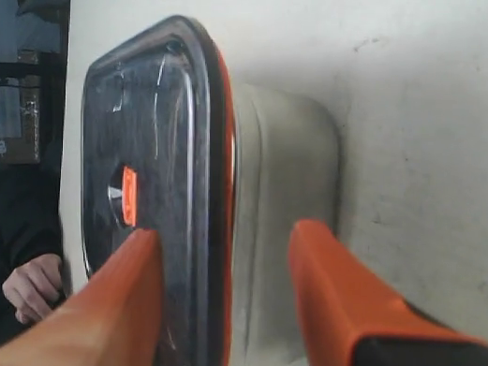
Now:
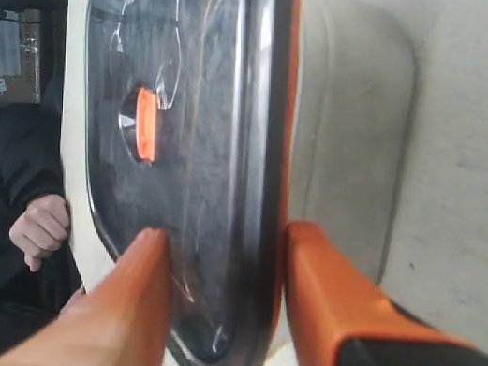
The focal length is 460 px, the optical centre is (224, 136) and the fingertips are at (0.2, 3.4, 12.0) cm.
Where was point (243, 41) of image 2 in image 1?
[192, 139]
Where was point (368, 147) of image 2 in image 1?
[304, 211]
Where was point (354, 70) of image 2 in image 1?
[285, 149]
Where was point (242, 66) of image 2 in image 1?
[192, 158]
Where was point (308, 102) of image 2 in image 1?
[247, 180]
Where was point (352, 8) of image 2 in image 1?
[282, 99]
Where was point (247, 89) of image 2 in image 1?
[196, 176]
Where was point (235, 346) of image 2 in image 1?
out of view
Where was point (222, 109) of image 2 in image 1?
[180, 189]
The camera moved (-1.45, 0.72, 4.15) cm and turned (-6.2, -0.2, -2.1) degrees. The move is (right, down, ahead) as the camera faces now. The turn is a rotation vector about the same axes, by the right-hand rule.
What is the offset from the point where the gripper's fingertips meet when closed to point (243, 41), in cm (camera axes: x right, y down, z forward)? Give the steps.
Match in image 1: (192, 139)
Lens distortion: small
With the camera's turn undone = (192, 139) rotated by (6.2, 0.2, 2.1) degrees = (194, 88)
Shift in x = 194 − 243 = -49 px
Pixels from centre = 194 − 224 = -30 px
Depth = (focal length × move right − pixels from centre × move ahead) ÷ shift = (460 × (-1.45) − (-30) × 4.15) ÷ (-49) = (-667 − (-124.5)) ÷ (-49) = -542.5 ÷ (-49) = 11.1 cm
Right of the camera = (x − centre x) × depth ÷ focal length = (243 − 224) × 11.1 ÷ 460 = 0.5 cm
Down from the camera = (y − centre y) × depth ÷ focal length = (41 − 136) × 11.1 ÷ 460 = -2.3 cm
Offset = (right, down, depth) − fingertips = (0.5, -2.3, 11.1) − (0.2, 3.4, 12.0) = (0.3, -5.7, -0.9) cm
Between the fingers? no
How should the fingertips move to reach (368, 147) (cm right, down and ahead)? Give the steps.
Match in image 1: (304, 211)
Lens distortion: small
With the camera's turn undone = (304, 211) rotated by (6.2, 0.2, 2.1) degrees = (303, 163)
Shift in x = 303 − 368 = -65 px
Pixels from centre = 303 − 224 = 79 px
Depth = (focal length × move right − pixels from centre × move ahead) ÷ shift = (460 × (-1.45) − 79 × 4.15) ÷ (-65) = (-667 − 327.85) ÷ (-65) = -994.85 ÷ (-65) = 15.3 cm
Right of the camera = (x − centre x) × depth ÷ focal length = (368 − 224) × 15.3 ÷ 460 = 4.8 cm
Down from the camera = (y − centre y) × depth ÷ focal length = (147 − 136) × 15.3 ÷ 460 = 0.4 cm
Offset = (right, down, depth) − fingertips = (4.8, 0.4, 15.3) − (0.2, 3.4, 12.0) = (4.6, -3.0, 3.3) cm
Between the fingers? no
